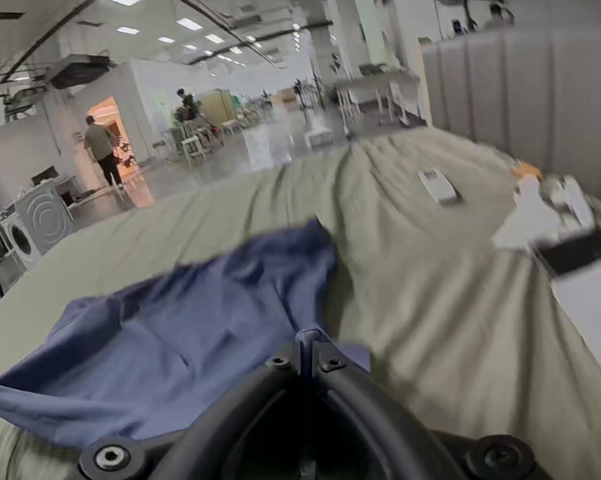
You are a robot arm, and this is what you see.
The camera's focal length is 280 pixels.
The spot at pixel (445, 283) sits 32.2 centimetres from the camera.
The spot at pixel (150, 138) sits 611.9 centimetres from the camera.
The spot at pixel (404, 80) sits 287.0 centimetres from the camera.
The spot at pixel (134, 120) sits 585.6 centimetres from the camera.
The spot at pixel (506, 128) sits 53.9 centimetres from the camera.
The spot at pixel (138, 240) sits 74.2 centimetres from the camera.
